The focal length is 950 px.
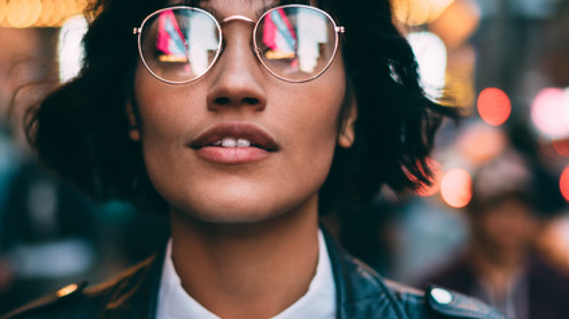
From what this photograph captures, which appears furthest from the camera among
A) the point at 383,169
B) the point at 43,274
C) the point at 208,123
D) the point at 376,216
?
the point at 43,274

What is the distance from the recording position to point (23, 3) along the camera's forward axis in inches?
569

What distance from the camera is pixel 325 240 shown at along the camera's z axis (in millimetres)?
1923

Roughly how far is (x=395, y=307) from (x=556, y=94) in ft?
80.9

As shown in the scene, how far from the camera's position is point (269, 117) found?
1.65 metres

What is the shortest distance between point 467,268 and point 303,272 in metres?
2.47

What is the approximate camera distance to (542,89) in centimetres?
3263

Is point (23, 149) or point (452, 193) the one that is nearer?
point (23, 149)

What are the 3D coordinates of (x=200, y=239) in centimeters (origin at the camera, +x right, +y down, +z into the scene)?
(-16, 15, 177)

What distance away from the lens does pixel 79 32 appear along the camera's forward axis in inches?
80.5

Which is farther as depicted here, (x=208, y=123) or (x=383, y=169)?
(x=383, y=169)

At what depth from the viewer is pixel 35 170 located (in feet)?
21.4

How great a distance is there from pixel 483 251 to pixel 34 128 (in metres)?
2.48

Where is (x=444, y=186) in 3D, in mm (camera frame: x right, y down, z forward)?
(2765, 478, 16609)

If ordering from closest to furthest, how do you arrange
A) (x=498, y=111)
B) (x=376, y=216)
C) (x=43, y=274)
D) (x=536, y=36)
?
(x=376, y=216), (x=43, y=274), (x=498, y=111), (x=536, y=36)

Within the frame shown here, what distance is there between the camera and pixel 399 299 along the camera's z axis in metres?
1.85

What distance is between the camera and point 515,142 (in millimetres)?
6810

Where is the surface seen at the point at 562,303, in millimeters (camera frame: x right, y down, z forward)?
(1163, 604, 4036)

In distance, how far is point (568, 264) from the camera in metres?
6.38

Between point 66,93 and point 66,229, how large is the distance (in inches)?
182

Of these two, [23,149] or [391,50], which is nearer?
[391,50]

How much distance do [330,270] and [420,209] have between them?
1443 cm

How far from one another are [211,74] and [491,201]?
2.93 metres
